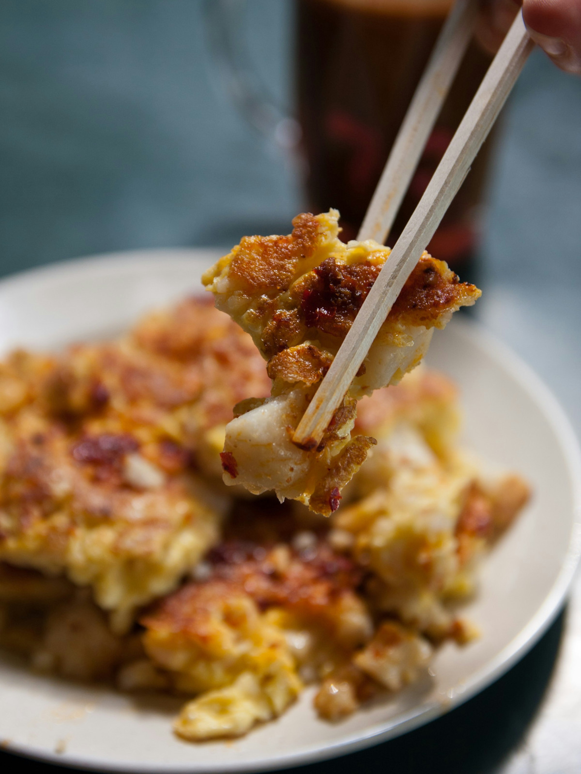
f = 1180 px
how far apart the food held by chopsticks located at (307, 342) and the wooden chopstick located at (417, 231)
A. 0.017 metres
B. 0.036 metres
B

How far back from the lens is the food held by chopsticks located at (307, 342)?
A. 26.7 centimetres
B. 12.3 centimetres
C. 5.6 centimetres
A

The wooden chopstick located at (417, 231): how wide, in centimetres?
0.5 centimetres

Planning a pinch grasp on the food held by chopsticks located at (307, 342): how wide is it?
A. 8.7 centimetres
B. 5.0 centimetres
B

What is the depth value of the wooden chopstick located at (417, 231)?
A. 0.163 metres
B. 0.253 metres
B

